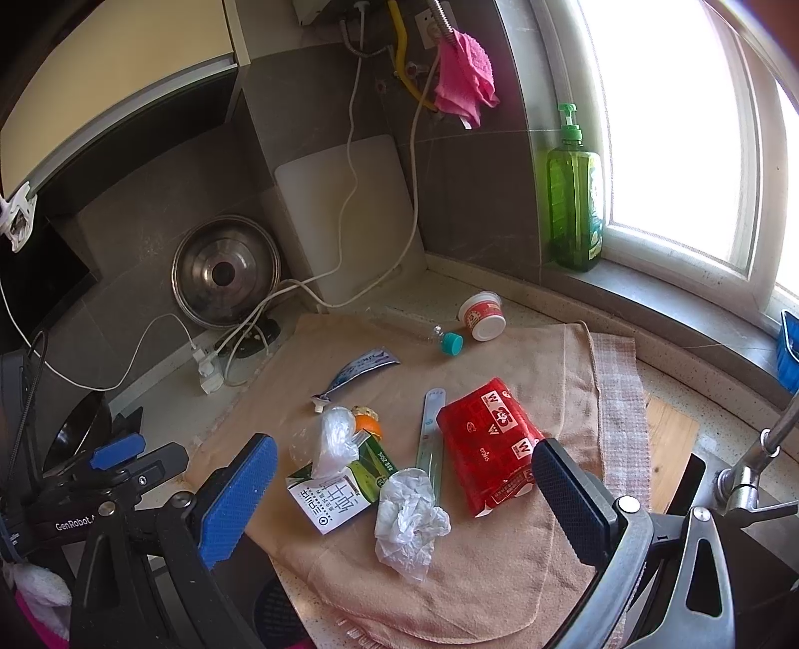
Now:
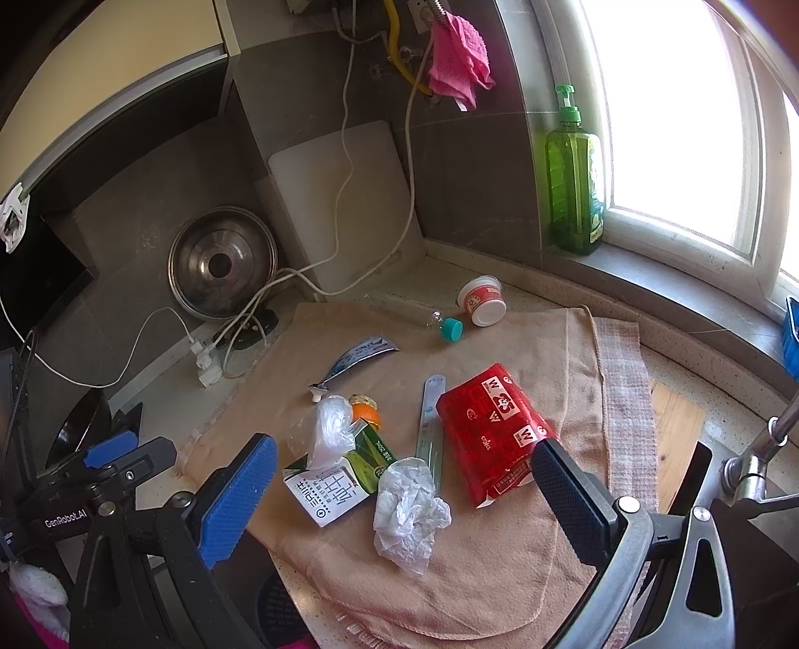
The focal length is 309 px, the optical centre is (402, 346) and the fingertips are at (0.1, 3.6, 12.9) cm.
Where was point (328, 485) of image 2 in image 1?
[330, 494]
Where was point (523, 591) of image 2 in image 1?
[518, 597]
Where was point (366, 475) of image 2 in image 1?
[368, 484]
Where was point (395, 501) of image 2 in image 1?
[396, 510]
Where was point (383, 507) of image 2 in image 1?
[384, 516]
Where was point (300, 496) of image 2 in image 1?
[303, 504]
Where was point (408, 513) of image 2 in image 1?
[408, 521]
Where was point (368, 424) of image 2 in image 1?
[370, 435]
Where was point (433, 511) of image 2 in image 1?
[433, 520]
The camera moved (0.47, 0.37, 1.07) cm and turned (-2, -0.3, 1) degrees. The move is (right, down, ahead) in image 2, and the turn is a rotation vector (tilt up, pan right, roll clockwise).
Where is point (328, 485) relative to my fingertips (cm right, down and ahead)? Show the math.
Match in image 1: (330, 494)
Lens distortion: too large to triangulate
Depth ≈ 27.7 cm
Right of the camera ≈ -7.4 cm
Down from the camera ≈ 13.8 cm
From the fingertips = (right, down, depth) - fingertips = (-7.4, 13.8, 27.7) - (0.1, 3.6, 12.9) = (-7.5, 10.2, 14.8) cm
Between the fingers? no
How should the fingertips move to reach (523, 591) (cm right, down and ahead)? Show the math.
Match in image 1: (518, 597)
Lens distortion: too large to triangulate
Depth ≈ 18.3 cm
Right of the camera ≈ 10.2 cm
Down from the camera ≈ 20.7 cm
From the fingertips = (right, down, depth) - fingertips = (10.2, 20.7, 18.3) - (0.1, 3.6, 12.9) = (10.1, 17.1, 5.4) cm
Between the fingers? no
